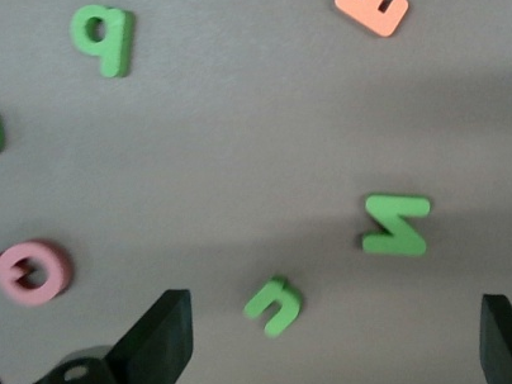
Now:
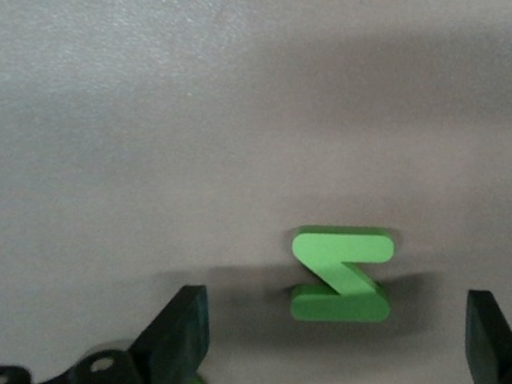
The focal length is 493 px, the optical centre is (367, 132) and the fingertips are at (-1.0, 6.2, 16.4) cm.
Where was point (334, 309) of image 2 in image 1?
[390, 245]
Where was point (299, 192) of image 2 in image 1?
[370, 169]
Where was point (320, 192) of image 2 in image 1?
[382, 170]
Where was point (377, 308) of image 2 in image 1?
[418, 246]
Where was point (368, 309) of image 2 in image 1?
[413, 246]
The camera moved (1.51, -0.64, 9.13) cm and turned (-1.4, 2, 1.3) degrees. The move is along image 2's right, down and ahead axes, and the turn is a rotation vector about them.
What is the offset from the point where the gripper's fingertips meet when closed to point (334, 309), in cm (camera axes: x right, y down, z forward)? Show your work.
Match in image 1: (390, 245)
Lens distortion: small
Corrected for the turn = (390, 245) rotated by (1.4, -2, -1.3) degrees = (375, 232)
Shift in y = 232 - 309 = -77 px
Pixels from centre = 232 - 132 = 100 px
Depth = (focal length * move down - pixels from centre * move ahead) / shift = (493 * (-0.64) - 100 * 9.13) / (-77) = (-315.52 - 913) / (-77) = -1228.52 / (-77) = 16.0 cm
Right of the camera = (x - centre x) * depth / focal length = (334 - 367) * 16.0 / 493 = -1.1 cm
Down from the camera = (y - centre y) * depth / focal length = (309 - 132) * 16.0 / 493 = 5.7 cm
Offset = (right, down, depth) - fingertips = (-1.1, 5.7, 16.0) - (-1.0, 6.2, 16.4) = (-0.1, -0.5, -0.4) cm
Would closing now pinch that exact spot? yes
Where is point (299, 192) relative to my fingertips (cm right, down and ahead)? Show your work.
Match in image 1: (370, 169)
Lens distortion: small
Corrected for the turn = (370, 169) rotated by (1.4, -2, -1.3) degrees = (353, 157)
Shift in x = 353 - 299 = 54 px
Pixels from centre = 353 - 367 = -14 px
Depth = (focal length * move right - pixels from centre * move ahead) / shift = (493 * 1.51 - (-14) * 9.13) / 54 = (744.43 - (-127.82)) / 54 = 872.25 / 54 = 16.2 cm
Right of the camera = (x - centre x) * depth / focal length = (299 - 367) * 16.2 / 493 = -2.2 cm
Down from the camera = (y - centre y) * depth / focal length = (192 - 132) * 16.2 / 493 = 2.0 cm
Offset = (right, down, depth) - fingertips = (-2.2, 2.0, 16.2) - (-1.0, 6.2, 16.4) = (-1.2, -4.2, -0.2) cm
Would closing now pinch that exact spot? no
